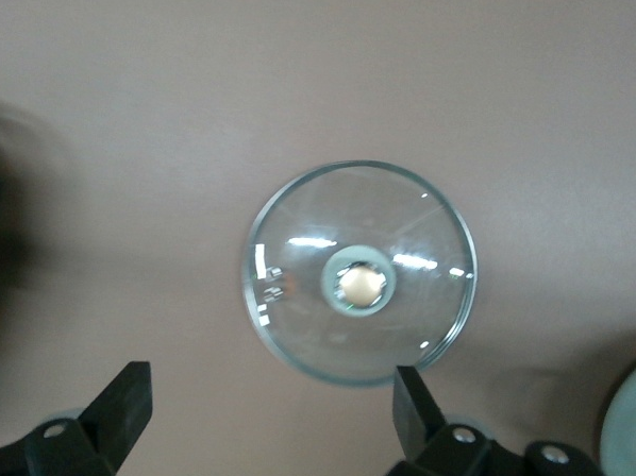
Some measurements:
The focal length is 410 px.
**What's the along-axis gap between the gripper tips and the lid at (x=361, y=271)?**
~0.220 m

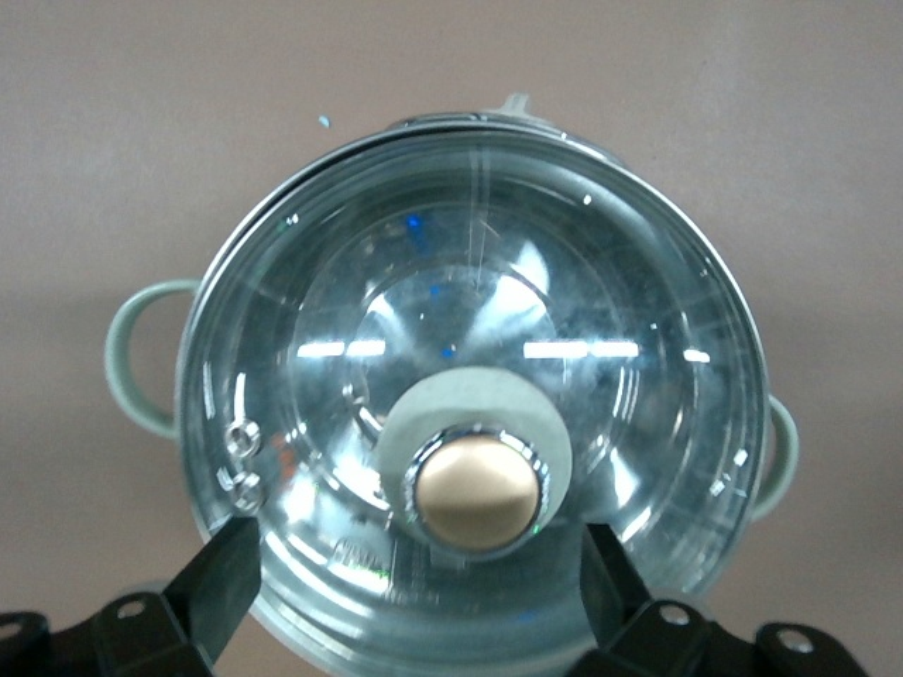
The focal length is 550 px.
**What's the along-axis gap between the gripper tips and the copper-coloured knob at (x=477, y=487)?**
~0.009 m

